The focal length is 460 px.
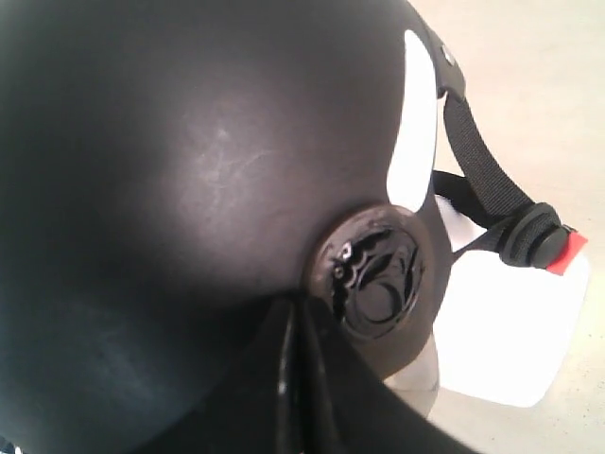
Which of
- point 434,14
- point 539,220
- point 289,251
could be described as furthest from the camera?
point 434,14

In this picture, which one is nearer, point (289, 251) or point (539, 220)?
point (289, 251)

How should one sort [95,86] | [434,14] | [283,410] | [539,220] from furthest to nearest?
[434,14]
[539,220]
[95,86]
[283,410]

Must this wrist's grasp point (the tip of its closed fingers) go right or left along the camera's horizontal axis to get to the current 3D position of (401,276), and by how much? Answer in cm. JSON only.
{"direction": "right", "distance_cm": 2.8}

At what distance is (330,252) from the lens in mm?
119

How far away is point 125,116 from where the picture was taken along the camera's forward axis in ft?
0.319

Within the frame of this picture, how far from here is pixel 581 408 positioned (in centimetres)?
34.0

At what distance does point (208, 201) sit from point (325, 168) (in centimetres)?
3.2

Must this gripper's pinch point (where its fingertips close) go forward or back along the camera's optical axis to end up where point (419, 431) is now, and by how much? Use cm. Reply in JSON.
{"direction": "back", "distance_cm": 5.6}

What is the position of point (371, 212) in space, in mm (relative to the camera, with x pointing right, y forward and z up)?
(19, 124, -1)

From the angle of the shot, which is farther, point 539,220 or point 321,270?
point 539,220

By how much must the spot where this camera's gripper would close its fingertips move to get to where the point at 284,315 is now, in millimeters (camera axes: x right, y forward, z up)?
(-3, -16, 8)

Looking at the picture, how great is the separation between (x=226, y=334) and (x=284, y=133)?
0.050 meters

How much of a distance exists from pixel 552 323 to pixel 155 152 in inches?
12.28

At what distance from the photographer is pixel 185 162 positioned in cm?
10.3

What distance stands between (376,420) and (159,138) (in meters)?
0.069

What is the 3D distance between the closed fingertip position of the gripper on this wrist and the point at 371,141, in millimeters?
54

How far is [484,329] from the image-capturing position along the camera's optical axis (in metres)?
0.339

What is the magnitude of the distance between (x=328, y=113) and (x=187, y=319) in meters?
0.061

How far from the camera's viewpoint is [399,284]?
0.128 m

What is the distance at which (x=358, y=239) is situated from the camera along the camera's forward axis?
122 mm

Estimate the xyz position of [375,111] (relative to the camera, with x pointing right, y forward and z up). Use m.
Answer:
(0.021, 0.129, 0.026)

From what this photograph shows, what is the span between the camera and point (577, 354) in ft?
1.160

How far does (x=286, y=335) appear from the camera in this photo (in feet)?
0.313

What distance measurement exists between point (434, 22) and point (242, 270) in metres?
0.565

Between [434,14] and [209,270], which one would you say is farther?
[434,14]

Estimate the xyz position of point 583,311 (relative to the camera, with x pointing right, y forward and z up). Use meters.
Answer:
(0.216, 0.360, -0.080)
